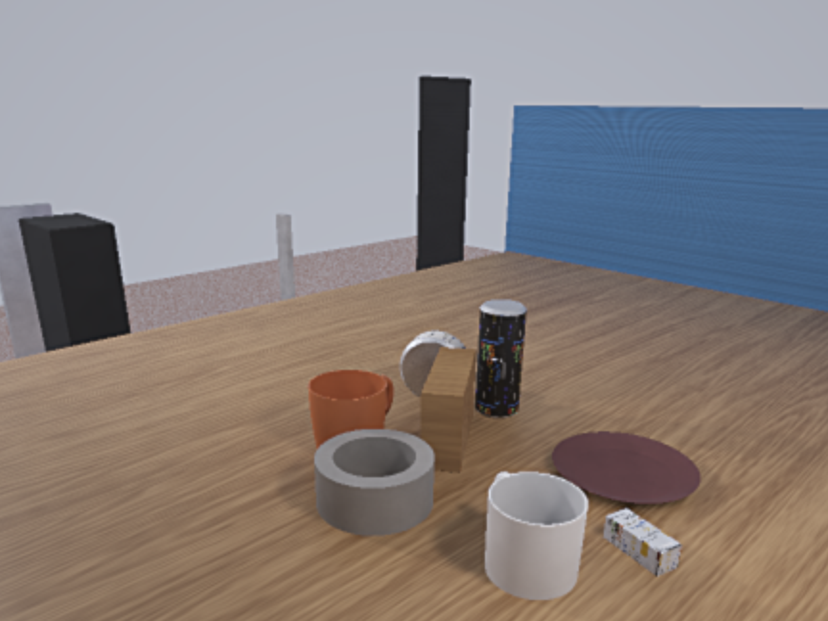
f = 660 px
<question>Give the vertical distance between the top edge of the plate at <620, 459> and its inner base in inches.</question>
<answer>0.4 inches</answer>
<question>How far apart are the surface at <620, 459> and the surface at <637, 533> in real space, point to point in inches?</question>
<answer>6.6 inches</answer>
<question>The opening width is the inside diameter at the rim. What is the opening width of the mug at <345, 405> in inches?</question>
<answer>3.1 inches</answer>
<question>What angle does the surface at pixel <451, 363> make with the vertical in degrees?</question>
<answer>90 deg</answer>
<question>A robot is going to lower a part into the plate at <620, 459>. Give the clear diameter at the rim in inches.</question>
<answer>5.5 inches</answer>
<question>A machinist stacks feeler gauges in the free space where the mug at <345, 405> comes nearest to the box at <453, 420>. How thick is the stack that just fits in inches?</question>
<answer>1.6 inches</answer>
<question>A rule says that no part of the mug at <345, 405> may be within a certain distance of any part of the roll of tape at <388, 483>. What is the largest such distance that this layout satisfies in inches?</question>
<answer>0.5 inches</answer>
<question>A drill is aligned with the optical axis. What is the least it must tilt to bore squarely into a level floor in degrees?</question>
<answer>74 deg</answer>
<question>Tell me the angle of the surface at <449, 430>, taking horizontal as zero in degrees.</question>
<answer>90 deg</answer>
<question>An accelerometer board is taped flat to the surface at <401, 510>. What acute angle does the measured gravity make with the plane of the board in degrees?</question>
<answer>0 deg</answer>
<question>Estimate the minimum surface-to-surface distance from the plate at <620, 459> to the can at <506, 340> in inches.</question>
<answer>3.4 inches</answer>
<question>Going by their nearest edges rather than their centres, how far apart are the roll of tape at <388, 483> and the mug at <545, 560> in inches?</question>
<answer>2.2 inches</answer>
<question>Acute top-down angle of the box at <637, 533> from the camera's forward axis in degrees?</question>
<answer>30 deg</answer>
